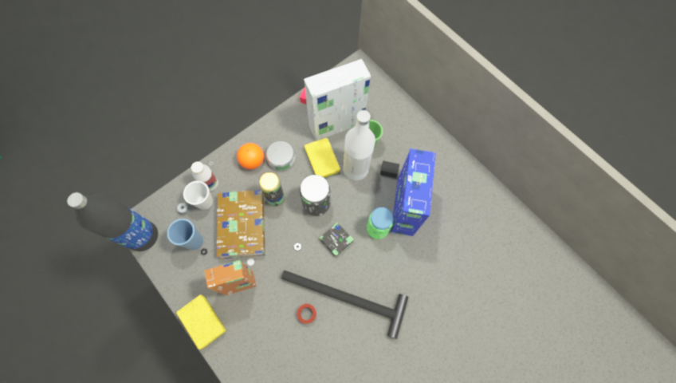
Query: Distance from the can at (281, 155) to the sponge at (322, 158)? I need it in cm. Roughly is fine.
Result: 12 cm
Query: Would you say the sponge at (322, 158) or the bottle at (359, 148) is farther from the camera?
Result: the sponge
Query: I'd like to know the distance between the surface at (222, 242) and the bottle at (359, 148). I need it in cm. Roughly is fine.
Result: 44 cm
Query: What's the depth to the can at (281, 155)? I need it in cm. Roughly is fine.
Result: 117 cm
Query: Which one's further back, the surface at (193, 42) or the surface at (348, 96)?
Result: the surface at (193, 42)
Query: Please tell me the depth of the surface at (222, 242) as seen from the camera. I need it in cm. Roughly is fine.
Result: 107 cm
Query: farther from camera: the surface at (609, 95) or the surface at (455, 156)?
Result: the surface at (609, 95)
